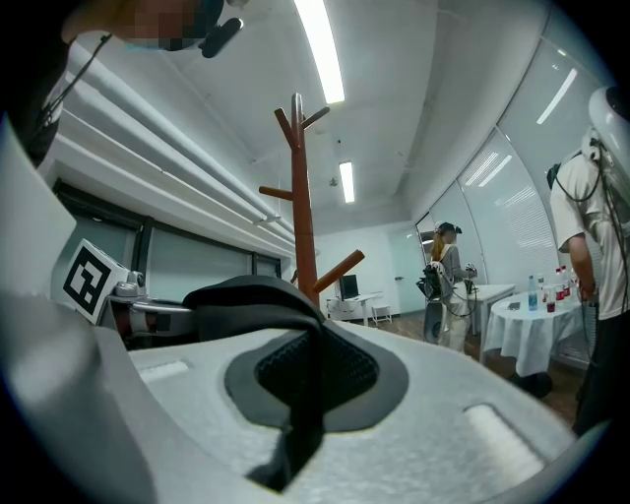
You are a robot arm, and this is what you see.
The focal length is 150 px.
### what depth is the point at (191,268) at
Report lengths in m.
1.45 metres

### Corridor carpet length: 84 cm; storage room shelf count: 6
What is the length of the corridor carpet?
The corridor carpet is 84 cm long.

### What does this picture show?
It shows a wide-angle view of a bright indoor room with a branching wooden stand, a few people wearing equipment, and a cloth-covered table holding bottles.

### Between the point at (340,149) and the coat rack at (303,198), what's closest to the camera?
the coat rack at (303,198)

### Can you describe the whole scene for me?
This is a fisheye view of a white room with long ceiling lights, a brown wooden stand with peg-like branches in the middle, and pale equipment with a black strap in the foreground. On the right, people wearing gear stand near a round table with a white cloth and several bottles on it. A desk with a monitor is visible at the back of the room.

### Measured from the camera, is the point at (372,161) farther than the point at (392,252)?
no

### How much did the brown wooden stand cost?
Can't tell from the photo.

